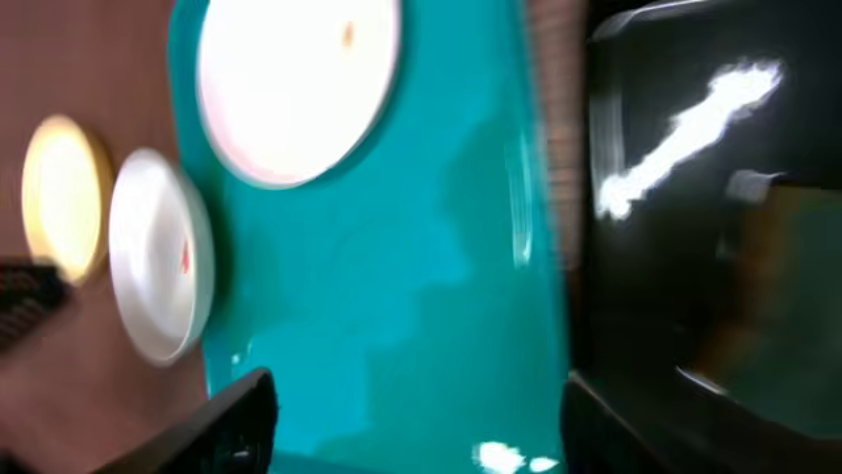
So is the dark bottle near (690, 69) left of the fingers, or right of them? Not in this picture
